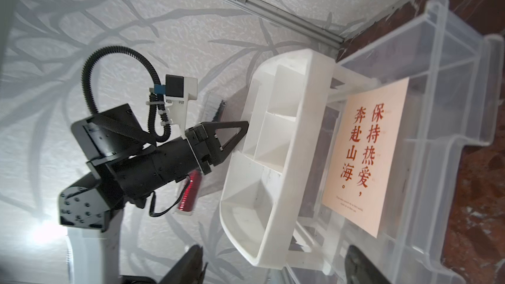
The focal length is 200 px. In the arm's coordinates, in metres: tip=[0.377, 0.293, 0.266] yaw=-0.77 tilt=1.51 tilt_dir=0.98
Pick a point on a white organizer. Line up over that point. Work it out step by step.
White organizer: pixel (289, 89)
Spot straight below the gripper: right of the image
Error right in the image ~ -0.005 m
Error up in the image ~ 0.201 m
Image right, in the arm's axes = (cos(yaw), sin(yaw)) = (cos(-0.77), sin(-0.77)) = (0.718, -0.696)
Image up, in the arm's axes = (-sin(yaw), cos(yaw)) = (0.696, 0.718)
Move = error right * image right + error up * image up = -0.005 * (0.718, -0.696) + 0.201 * (0.696, 0.718) = (0.136, 0.148) m
New position = tip + move = (0.377, 0.293) + (0.136, 0.148) = (0.513, 0.441) m
Distance to move = sqrt(0.136**2 + 0.148**2) = 0.201 m
Already lined up (within 0.02 m)? 0.201 >= 0.02, so no
